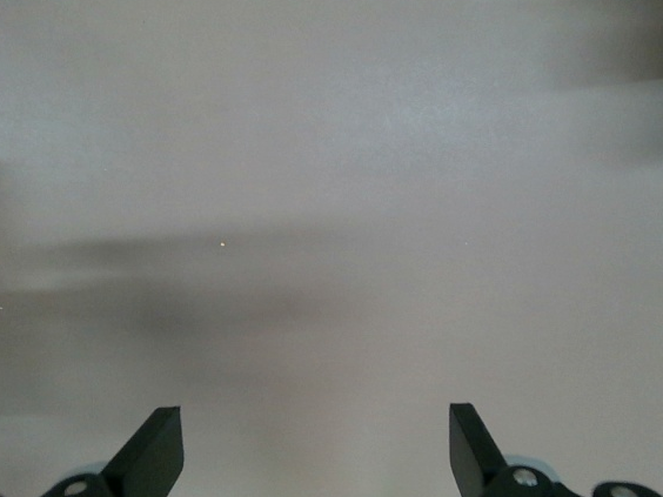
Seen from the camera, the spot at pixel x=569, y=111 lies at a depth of 532 mm.
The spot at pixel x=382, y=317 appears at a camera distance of 596 mm.
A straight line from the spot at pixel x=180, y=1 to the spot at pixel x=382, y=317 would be 456 mm long.
